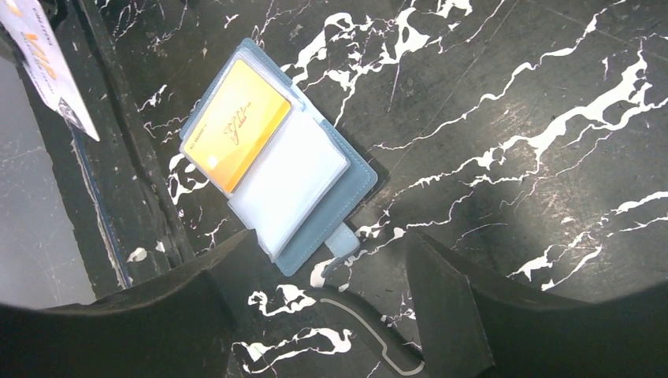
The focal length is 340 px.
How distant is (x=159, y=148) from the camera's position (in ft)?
1.029

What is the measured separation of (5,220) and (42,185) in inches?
3.98

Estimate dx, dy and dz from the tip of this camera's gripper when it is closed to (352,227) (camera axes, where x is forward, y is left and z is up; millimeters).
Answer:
(86, -20, -7)

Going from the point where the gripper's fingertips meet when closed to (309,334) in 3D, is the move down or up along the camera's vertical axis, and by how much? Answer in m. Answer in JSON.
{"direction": "down", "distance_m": 0.088}

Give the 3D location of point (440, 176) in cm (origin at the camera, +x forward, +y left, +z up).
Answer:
(21.0, -6.5, 1.0)

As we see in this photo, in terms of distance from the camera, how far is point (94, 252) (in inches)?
14.09

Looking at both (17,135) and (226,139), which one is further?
(17,135)

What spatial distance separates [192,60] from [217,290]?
0.256 m

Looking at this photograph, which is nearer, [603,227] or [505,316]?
[505,316]

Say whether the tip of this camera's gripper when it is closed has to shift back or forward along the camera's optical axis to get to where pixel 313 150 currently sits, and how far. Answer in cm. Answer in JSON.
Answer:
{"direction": "forward", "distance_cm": 6.9}

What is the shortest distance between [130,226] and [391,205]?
267 mm

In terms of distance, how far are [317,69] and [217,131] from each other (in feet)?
0.289

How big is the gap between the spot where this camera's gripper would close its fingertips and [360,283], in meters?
0.100

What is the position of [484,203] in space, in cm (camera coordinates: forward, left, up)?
(20.0, -8.8, -0.6)

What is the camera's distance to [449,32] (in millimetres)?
205

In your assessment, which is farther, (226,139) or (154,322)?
(226,139)

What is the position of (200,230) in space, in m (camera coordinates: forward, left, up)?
(0.295, 0.116, -0.033)

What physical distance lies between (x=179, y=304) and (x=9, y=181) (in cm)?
52.1

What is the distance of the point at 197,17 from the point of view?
0.289 metres

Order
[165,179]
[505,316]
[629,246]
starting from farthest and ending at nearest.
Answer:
[165,179] > [629,246] > [505,316]

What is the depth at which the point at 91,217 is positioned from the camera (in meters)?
0.359

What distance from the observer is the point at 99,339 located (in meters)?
0.050

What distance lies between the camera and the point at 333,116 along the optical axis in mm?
239

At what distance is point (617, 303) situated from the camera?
4.2 cm

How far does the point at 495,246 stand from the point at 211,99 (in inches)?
8.64

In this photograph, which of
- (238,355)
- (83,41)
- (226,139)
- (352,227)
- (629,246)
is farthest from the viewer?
(83,41)

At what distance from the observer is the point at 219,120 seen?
0.839ft
